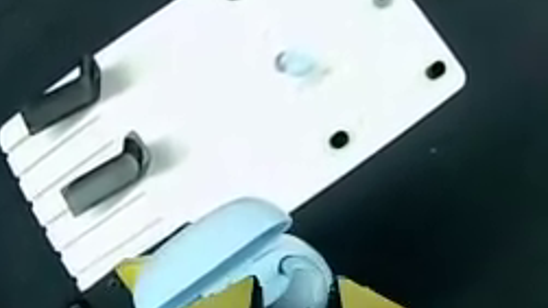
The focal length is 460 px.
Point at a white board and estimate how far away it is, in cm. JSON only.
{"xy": [236, 88], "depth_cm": 29.3}
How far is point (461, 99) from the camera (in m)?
0.306
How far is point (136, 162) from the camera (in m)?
0.258
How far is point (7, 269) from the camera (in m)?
0.276
